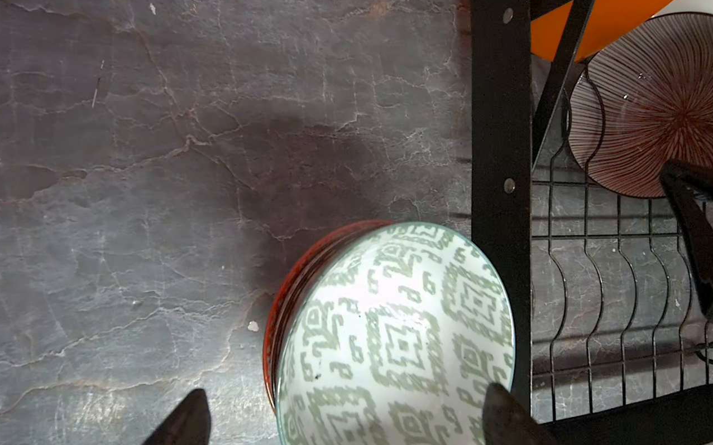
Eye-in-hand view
- the green-patterned bowl @ (x=395, y=370) range from camera: 21cm.
- straight-line distance the surface at (x=435, y=42) to the green-patterned bowl @ (x=395, y=370): 21cm.
- range to the surface at (x=205, y=134): 21cm.
- the surface at (x=435, y=42) vs the surface at (x=564, y=389) closest: The surface at (x=435, y=42).
- the surface at (x=215, y=76) depth from viewpoint: 22cm.
- 3D distance between the surface at (x=629, y=273) and the surface at (x=58, y=328): 41cm.
